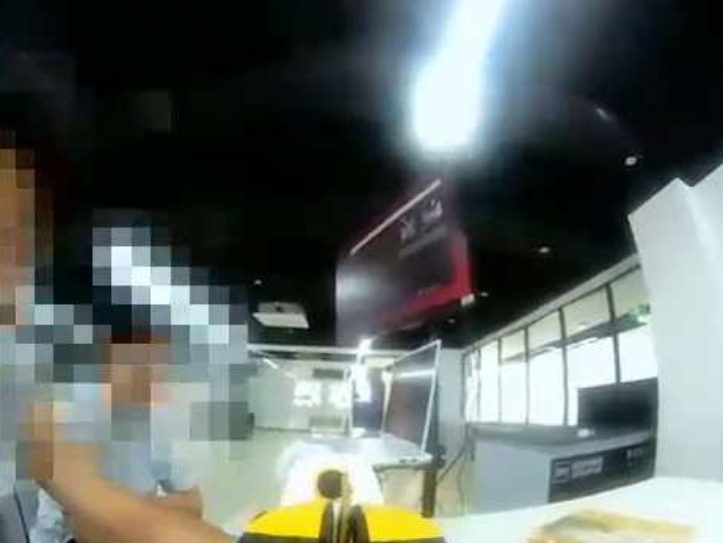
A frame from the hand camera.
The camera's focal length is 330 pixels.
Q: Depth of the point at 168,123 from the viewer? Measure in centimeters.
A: 180.5 centimeters from the camera.
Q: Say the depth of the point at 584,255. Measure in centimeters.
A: Roughly 288.9 centimeters from the viewpoint.
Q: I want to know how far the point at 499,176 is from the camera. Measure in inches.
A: It's roughly 88.5 inches from the lens.
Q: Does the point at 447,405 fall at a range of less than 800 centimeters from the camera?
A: Yes
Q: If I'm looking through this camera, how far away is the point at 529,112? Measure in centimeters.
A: Roughly 173.2 centimeters from the viewpoint.
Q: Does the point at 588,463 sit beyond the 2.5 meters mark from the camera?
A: No
